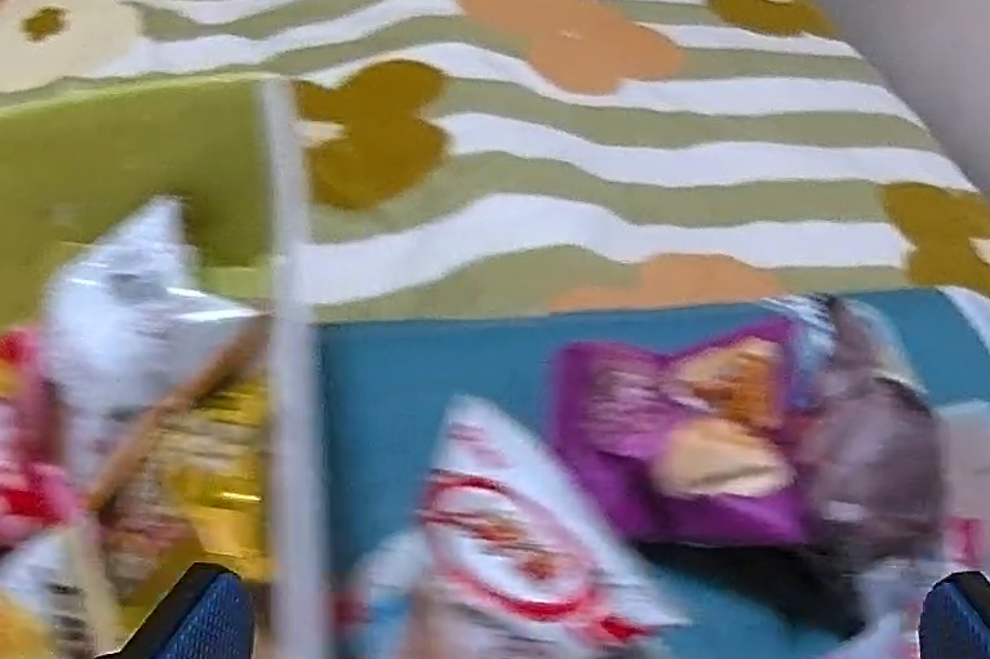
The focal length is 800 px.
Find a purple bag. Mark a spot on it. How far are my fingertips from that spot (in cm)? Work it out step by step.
Where the fingertips would meet: pixel (589, 559), depth ≈ 13.1 cm
Purple bag: pixel (679, 453), depth ≈ 30.9 cm
Ahead = object depth − fingertip depth = 30.9 − 13.1 = 17.8 cm
Right of the fingertips ≈ 3.5 cm
Down from the fingertips ≈ 0.5 cm
Distance = √(ahead² + right² + down²) = √(17.8² + 3.5² + 0.5²) = 18.1 cm
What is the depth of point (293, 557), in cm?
19.6
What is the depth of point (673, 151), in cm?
86.6
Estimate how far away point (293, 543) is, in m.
0.200
